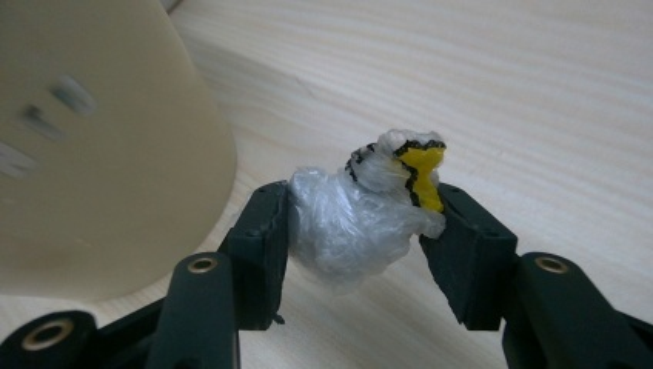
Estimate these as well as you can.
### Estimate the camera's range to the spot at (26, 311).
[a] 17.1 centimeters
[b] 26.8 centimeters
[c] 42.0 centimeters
a

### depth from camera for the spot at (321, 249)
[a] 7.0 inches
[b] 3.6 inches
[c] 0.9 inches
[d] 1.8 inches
b

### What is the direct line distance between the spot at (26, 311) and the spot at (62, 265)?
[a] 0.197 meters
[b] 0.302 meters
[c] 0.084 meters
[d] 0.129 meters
c

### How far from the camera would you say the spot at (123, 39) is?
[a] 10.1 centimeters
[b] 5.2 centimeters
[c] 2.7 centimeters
a

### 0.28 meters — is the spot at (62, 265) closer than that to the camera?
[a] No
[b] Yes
b

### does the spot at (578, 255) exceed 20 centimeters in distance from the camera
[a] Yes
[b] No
b

